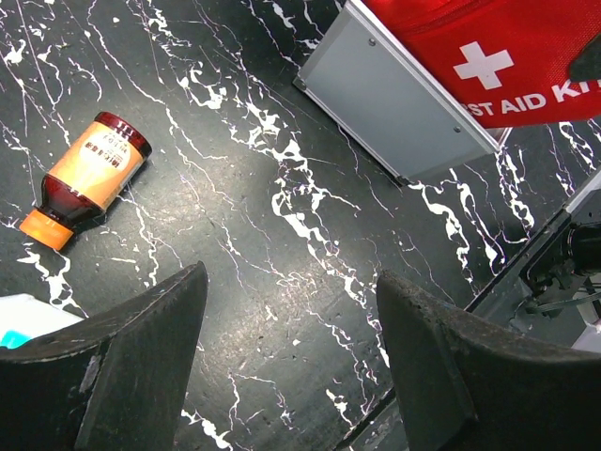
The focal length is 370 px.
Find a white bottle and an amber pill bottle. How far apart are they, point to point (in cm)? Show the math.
White bottle: at (28, 318), depth ≈ 22.7 cm
Amber pill bottle: at (100, 162), depth ≈ 24.9 cm
Difference in the image plane ≈ 10.7 cm
Depth difference = 24.9 − 22.7 = 2.2 cm
Total distance = √(difference in the image plane² + depth difference²) = √(10.7² + 2.2²) = 10.9 cm
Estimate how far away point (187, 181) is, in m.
0.310
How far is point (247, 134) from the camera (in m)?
0.334
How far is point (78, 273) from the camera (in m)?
0.273
